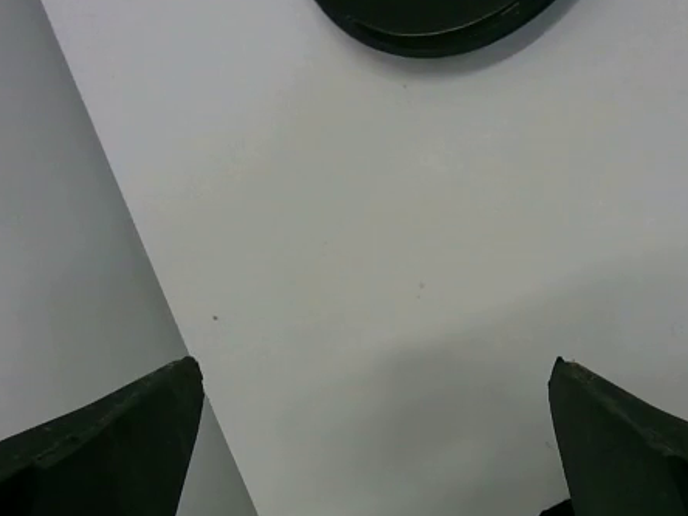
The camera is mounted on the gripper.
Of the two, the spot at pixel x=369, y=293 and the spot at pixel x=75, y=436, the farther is the spot at pixel x=369, y=293.
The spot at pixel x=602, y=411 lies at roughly 10.7 centimeters from the camera.
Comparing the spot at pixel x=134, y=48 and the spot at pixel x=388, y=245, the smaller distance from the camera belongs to the spot at pixel x=388, y=245.
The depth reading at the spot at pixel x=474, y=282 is 25.1 centimeters.
